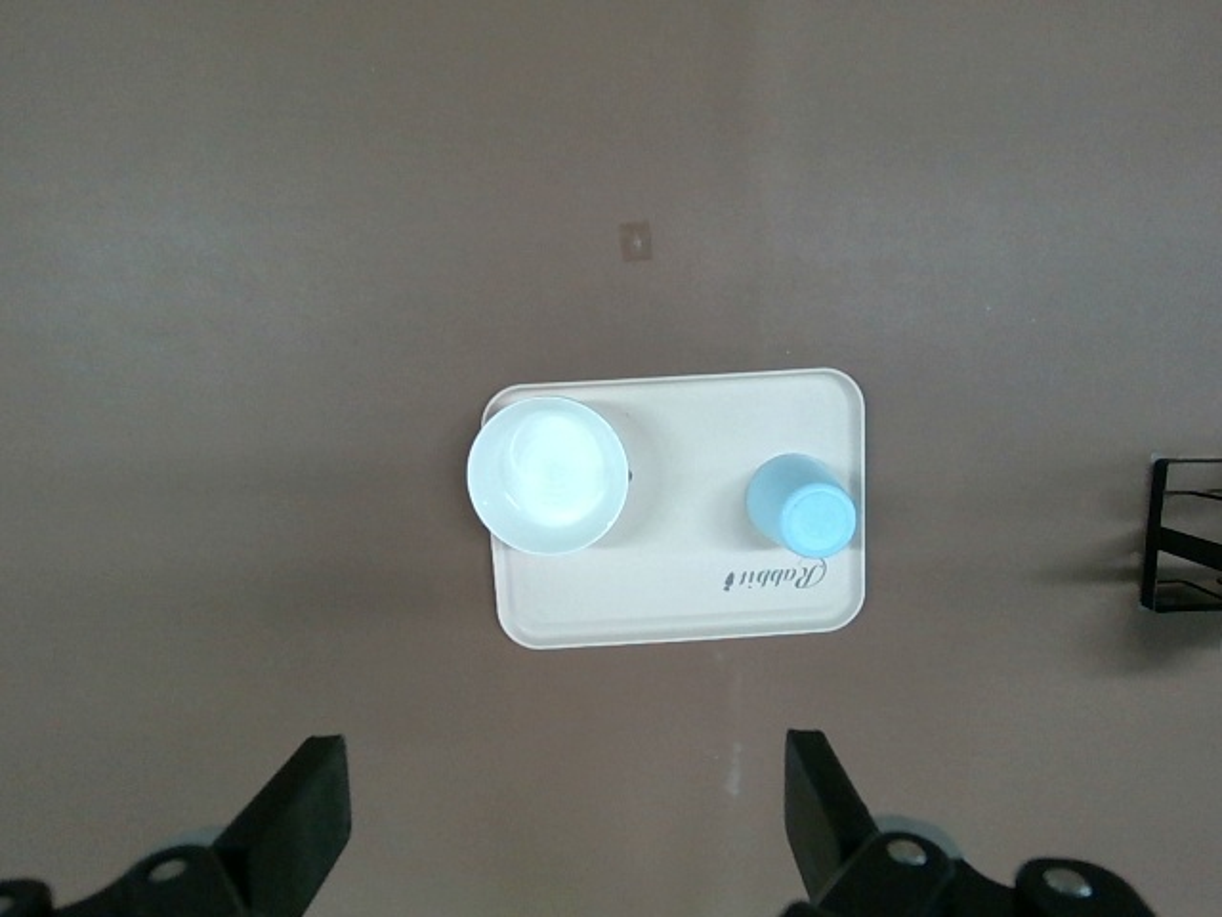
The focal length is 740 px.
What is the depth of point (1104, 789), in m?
0.66
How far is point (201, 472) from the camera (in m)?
0.60
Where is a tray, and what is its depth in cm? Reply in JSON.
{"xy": [669, 595], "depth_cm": 61.8}
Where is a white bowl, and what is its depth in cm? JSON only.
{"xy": [548, 476], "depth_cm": 58.4}
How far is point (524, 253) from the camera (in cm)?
57.4
